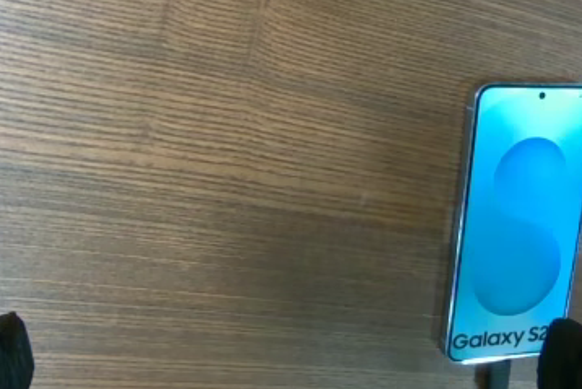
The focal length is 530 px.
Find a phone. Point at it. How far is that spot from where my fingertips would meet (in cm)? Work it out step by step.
Where the fingertips would meet: at (288, 344), depth ~ 9.5 cm
Phone: at (537, 121), depth ~ 25.1 cm
Forward = object depth - fingertip depth = 25.1 - 9.5 = 15.6 cm
Right of the fingertips ~ 11.7 cm
Down from the fingertips ~ -5.1 cm
Total distance = sqrt(forward**2 + right**2 + down**2) = sqrt(15.6**2 + 11.7**2 + (-5.1)**2) = 20.2 cm
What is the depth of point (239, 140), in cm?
22.9
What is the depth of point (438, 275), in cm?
26.8
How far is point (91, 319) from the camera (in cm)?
23.2
